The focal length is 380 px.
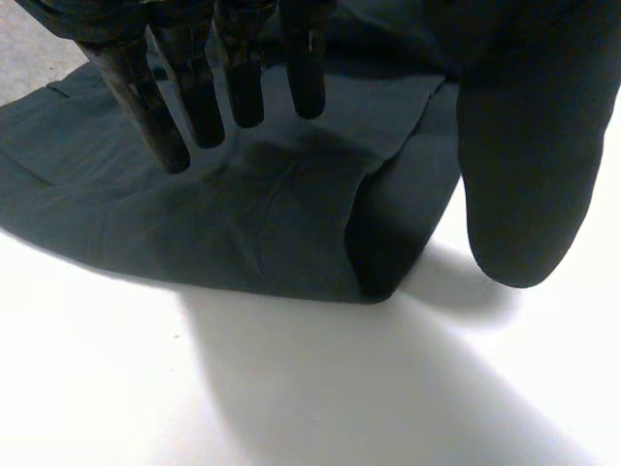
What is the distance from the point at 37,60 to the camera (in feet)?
1.703

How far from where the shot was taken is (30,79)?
1.719 ft
